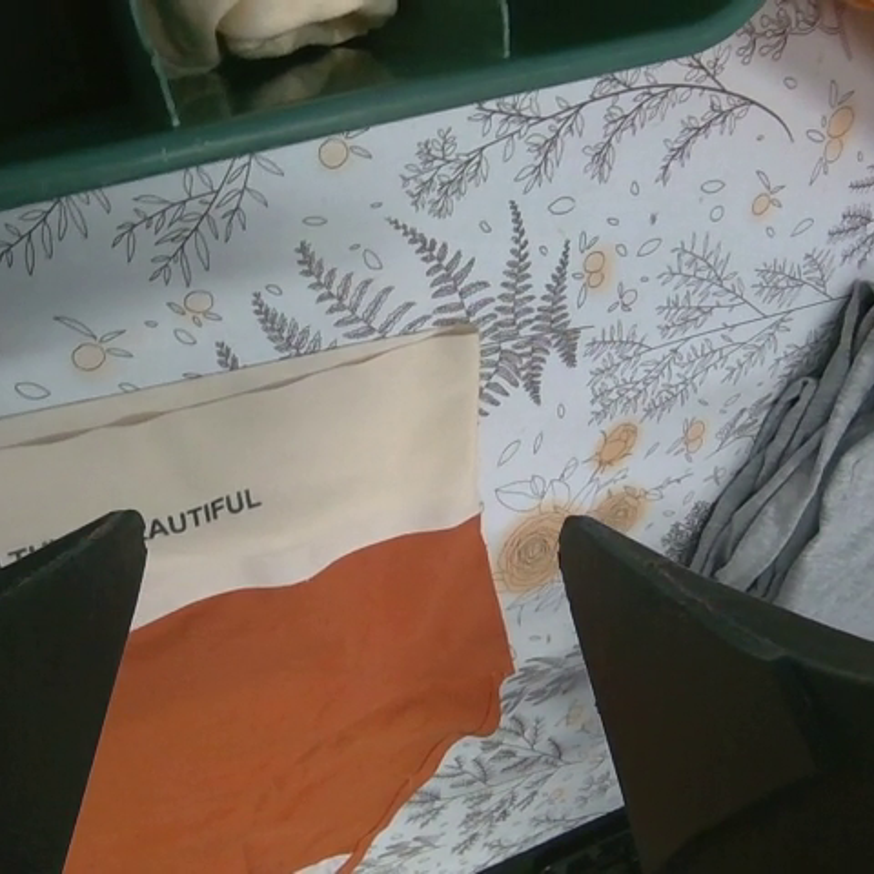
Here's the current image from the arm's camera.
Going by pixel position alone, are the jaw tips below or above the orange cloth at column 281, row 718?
above
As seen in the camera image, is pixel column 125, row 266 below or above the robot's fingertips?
above
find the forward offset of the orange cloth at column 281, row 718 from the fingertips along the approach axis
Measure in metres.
0.016
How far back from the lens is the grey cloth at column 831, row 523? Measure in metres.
0.314
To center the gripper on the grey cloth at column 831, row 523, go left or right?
right
